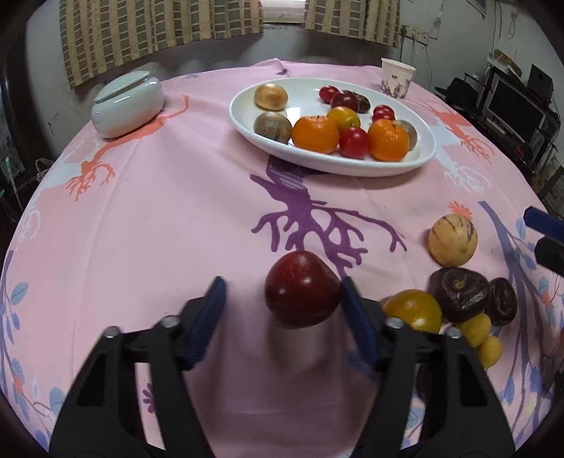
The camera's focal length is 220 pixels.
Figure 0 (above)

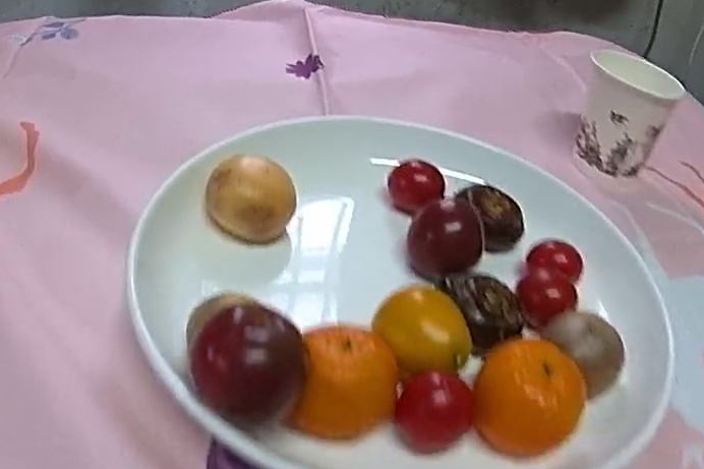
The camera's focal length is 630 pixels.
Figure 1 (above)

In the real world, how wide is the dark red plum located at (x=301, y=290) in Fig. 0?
1.5 inches
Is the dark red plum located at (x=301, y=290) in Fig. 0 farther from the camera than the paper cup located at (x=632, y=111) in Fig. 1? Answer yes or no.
No
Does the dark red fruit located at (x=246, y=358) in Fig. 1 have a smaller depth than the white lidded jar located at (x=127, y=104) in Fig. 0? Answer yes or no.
Yes
